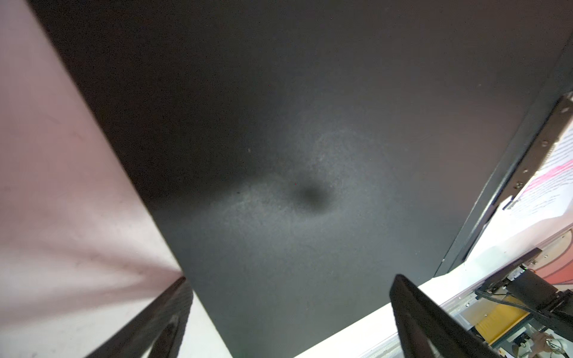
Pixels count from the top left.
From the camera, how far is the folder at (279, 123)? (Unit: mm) around 73 millimeters
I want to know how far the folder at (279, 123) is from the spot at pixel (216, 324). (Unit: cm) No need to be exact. around 12 centimeters
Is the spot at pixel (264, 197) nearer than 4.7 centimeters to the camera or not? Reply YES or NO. NO
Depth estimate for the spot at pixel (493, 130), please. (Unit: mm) around 130 millimeters
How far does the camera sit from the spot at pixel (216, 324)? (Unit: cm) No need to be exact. around 12 centimeters
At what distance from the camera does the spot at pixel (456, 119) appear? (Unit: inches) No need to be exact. around 4 inches
